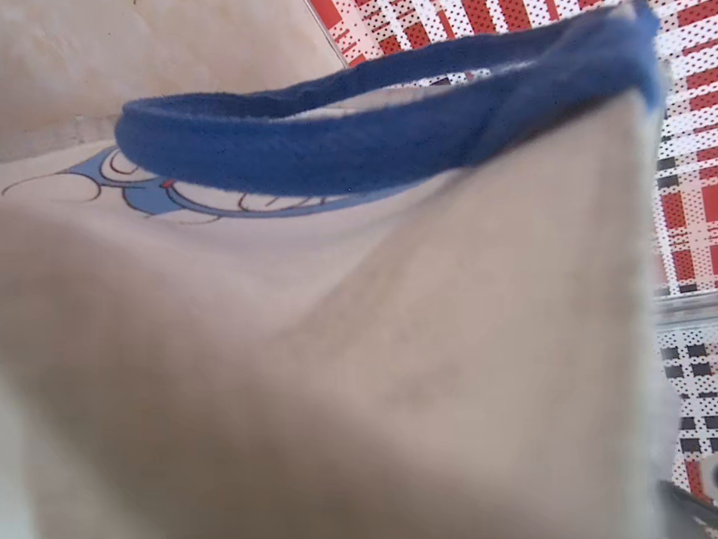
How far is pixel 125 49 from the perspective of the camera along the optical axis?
307 mm

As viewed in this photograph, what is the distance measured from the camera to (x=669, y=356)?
0.923 m

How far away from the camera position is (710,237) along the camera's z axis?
83.2cm

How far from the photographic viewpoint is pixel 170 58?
13.56 inches

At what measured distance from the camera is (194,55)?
0.368 metres

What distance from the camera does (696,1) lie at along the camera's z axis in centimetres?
58.5

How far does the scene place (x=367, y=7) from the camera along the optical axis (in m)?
0.614

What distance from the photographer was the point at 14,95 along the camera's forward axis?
233 mm
